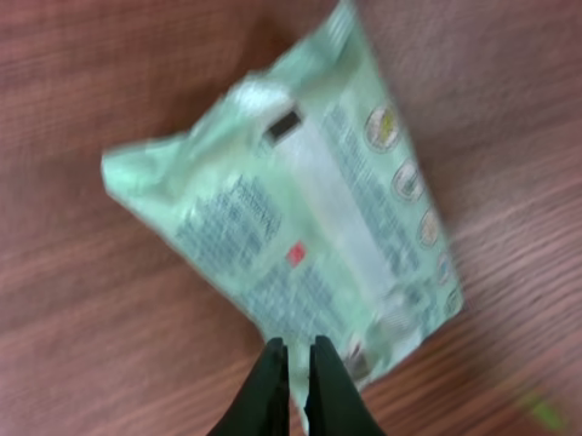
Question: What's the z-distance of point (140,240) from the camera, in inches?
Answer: 4.9 inches

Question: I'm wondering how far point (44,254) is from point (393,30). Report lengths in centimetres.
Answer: 13.2 centimetres

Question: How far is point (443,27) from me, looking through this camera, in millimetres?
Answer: 138 millimetres

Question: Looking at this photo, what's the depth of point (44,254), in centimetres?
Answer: 11.7 centimetres

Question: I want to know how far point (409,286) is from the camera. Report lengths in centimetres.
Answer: 14.1 centimetres

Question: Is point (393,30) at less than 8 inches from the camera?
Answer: yes

